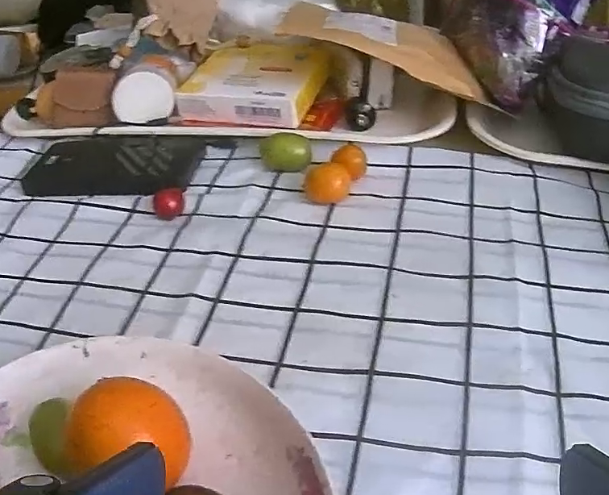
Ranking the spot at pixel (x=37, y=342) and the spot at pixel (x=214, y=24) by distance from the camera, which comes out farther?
spot at pixel (x=214, y=24)
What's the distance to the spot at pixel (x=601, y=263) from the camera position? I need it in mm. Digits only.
343
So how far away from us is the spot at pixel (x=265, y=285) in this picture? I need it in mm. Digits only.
348
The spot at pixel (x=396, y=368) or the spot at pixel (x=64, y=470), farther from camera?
spot at pixel (x=396, y=368)
